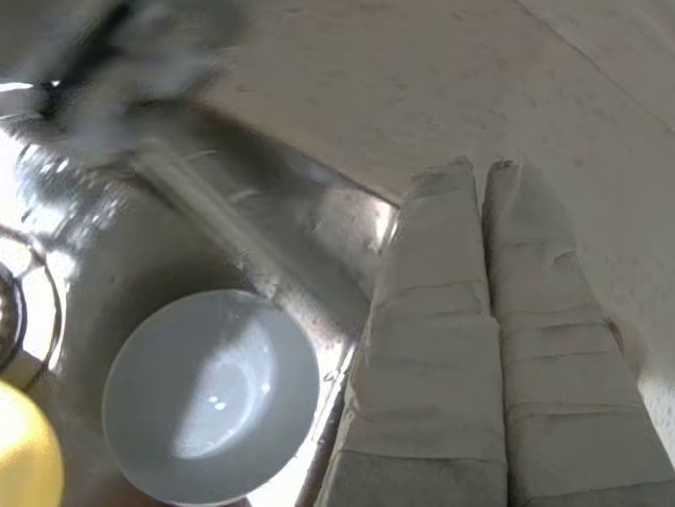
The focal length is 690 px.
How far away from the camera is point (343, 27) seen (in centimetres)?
21.1

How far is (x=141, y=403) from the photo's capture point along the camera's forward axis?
1.242 ft

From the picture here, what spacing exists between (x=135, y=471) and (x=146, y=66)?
0.946 ft

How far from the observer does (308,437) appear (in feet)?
1.441

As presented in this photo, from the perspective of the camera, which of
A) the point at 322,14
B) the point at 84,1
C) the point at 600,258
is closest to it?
the point at 84,1

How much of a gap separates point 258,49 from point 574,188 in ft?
0.434

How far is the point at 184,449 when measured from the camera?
0.392 meters

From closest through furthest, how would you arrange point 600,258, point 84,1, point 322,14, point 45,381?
point 84,1 → point 322,14 → point 600,258 → point 45,381

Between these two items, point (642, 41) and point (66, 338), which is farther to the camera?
point (66, 338)

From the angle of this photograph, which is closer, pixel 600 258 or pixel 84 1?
pixel 84 1

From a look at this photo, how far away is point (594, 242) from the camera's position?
0.877ft

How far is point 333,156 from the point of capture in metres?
0.215

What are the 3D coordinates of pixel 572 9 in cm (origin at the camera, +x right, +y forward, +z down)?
(8.2, 23.2, -8.5)

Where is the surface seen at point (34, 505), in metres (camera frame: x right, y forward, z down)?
(-0.139, 0.339, 0.116)

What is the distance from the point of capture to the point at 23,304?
37.2 cm

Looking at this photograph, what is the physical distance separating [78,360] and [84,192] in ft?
0.291

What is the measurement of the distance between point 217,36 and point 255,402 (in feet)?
1.008

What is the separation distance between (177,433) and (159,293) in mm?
76

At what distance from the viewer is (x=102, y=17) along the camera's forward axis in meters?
0.122

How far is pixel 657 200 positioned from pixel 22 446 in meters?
0.307

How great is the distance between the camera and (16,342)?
1.217 ft

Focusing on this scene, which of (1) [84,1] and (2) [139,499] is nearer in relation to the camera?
(1) [84,1]

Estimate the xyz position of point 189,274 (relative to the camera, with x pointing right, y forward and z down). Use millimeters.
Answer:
(-84, 405, 12)
